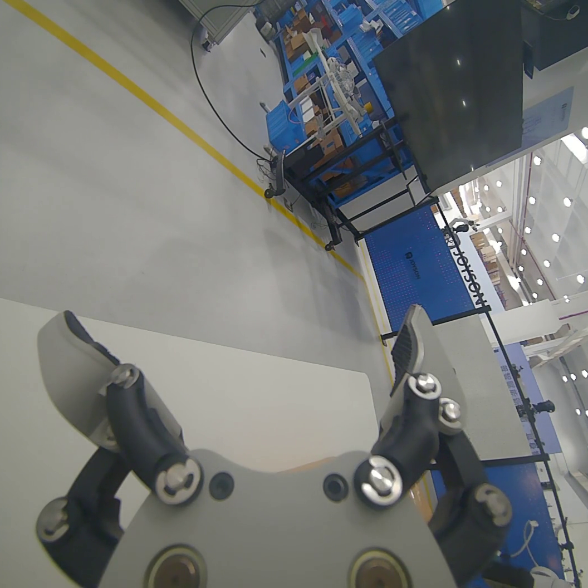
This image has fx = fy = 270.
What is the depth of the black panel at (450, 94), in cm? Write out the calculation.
Physical size ≈ 82.8 cm
Opposite edges: (396, 118), (522, 65)
Apparent size = sqrt((522 - 396)^2 + (118 - 65)^2) = 137 px
Depth = focal length * physical size / apparent size = 270 * 82.8 / 137 = 163.2 cm
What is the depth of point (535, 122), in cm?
238.3
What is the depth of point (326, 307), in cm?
228.4
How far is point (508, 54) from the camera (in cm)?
145.5
